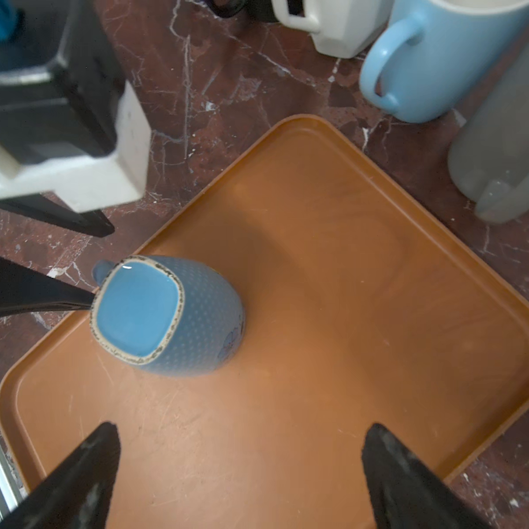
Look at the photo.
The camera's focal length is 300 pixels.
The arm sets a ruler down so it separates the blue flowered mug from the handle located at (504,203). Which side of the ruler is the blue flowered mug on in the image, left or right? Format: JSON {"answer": "left"}
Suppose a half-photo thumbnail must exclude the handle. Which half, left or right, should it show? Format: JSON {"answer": "left"}
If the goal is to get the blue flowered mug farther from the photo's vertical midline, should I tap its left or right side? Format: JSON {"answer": "right"}
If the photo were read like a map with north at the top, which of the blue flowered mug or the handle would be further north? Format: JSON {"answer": "the handle"}
